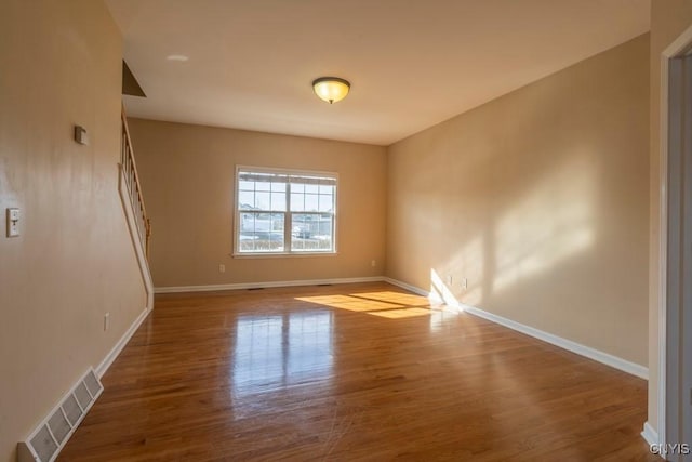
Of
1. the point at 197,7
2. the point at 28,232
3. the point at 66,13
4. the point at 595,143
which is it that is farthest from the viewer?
the point at 595,143

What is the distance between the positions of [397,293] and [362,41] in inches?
155

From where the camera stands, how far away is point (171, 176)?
5398 millimetres

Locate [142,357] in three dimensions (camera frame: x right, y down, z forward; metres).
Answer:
(-1.71, 1.06, 2.85)

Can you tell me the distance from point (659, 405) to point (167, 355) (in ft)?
11.1

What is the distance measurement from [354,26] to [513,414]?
298 centimetres

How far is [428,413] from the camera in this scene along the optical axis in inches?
82.6

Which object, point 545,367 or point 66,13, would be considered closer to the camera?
point 66,13

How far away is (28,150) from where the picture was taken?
62.1 inches

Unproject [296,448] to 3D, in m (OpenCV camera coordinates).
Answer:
(-0.25, 1.12, 1.75)

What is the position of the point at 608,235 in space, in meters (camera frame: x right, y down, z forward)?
(2.27, 0.04, 2.93)

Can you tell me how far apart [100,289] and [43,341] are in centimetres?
85

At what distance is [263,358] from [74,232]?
65.9 inches

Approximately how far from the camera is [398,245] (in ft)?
21.0

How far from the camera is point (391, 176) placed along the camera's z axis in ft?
21.7

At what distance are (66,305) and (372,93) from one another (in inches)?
139

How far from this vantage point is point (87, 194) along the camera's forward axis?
2.27 m

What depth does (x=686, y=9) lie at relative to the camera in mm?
1618

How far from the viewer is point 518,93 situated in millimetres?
3809

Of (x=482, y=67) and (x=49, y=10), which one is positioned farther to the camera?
(x=482, y=67)

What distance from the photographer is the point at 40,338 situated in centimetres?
170

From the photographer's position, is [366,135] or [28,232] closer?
[28,232]

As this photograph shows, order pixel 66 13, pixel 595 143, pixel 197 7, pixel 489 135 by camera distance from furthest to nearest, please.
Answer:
pixel 489 135 > pixel 595 143 > pixel 197 7 > pixel 66 13
